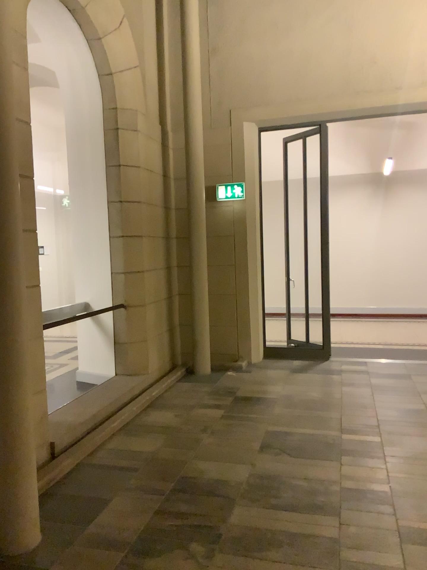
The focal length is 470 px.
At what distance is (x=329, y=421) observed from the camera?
4.04 meters

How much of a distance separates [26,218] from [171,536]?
1840 millimetres

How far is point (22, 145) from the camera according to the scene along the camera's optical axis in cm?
240

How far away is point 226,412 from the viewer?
4.38m

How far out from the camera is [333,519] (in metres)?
2.63

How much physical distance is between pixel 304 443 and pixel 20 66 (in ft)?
10.3

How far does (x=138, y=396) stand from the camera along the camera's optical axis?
4.76 meters

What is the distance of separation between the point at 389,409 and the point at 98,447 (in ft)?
8.36

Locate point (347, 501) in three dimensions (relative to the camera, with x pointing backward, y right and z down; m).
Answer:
(-2.80, 0.80, 1.32)

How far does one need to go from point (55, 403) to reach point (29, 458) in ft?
7.12

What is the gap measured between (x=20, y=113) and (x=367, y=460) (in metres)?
3.08

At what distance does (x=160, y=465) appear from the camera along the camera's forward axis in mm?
3346

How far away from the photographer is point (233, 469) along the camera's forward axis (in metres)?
3.24

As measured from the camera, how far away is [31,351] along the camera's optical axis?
246 cm

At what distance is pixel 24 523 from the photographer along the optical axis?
2.43m

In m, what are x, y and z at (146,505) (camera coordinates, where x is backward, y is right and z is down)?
(-2.82, -0.39, 1.36)

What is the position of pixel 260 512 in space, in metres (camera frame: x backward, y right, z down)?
(-2.71, 0.27, 1.34)
